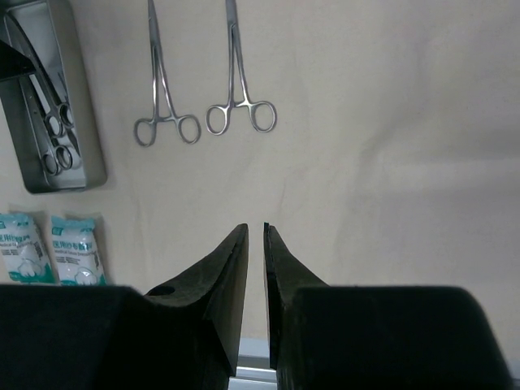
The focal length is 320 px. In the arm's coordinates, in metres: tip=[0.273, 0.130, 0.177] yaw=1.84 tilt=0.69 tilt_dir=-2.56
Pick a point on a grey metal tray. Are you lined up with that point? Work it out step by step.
Grey metal tray: at (45, 20)
Where the gripper would land, going straight down: (305, 176)
Offset right in the picture ≈ -0.274 m
Offset up in the picture ≈ 0.154 m
Picture right, in the arm's axes = (cos(yaw), sin(yaw)) = (cos(1.84), sin(1.84)) = (-0.266, 0.964)
Picture up, in the arm's axes = (-sin(yaw), cos(yaw)) = (-0.964, -0.266)
Move = offset right × picture right + offset up × picture up = -0.274 × (-0.266, 0.964) + 0.154 × (-0.964, -0.266) = (-0.076, -0.305) m
New position = tip + move = (0.273, 0.130) + (-0.076, -0.305) = (0.197, -0.175) m
Length of the move = √((-0.076)² + (-0.305)²) = 0.314 m
Lined up (within 0.02 m)? 0.314 ≥ 0.02, so no
